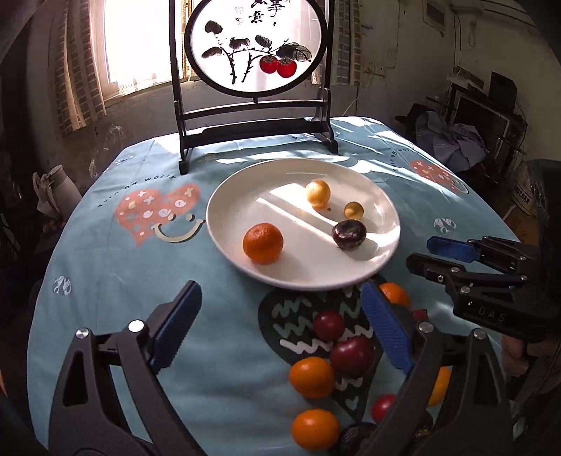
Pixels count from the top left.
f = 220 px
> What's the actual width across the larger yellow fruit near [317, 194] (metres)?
0.035 metres
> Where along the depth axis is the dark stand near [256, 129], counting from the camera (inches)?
18.5 inches
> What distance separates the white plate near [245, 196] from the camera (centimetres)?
32.7 centimetres
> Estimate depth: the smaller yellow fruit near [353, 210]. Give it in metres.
0.280 metres
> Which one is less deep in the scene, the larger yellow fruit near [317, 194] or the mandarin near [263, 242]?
The mandarin
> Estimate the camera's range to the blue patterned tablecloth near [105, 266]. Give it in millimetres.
216 millimetres
